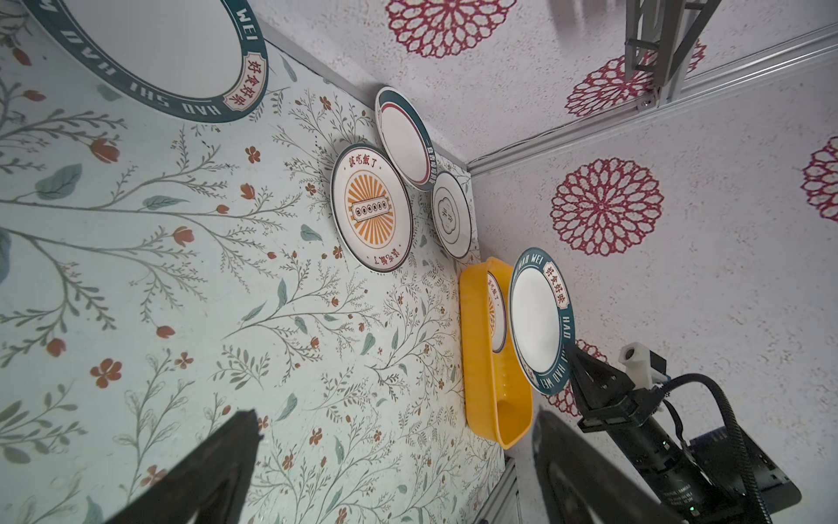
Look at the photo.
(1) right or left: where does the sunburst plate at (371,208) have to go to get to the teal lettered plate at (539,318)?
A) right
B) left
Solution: A
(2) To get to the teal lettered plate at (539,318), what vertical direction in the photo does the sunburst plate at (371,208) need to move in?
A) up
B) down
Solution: B
